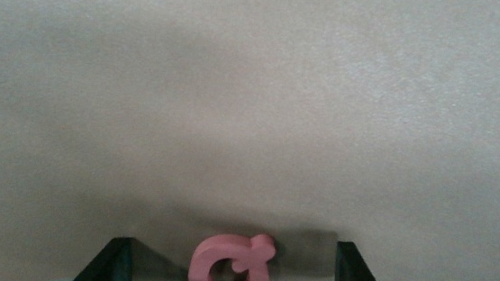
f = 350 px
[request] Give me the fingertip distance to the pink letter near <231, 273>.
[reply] 0.015 m
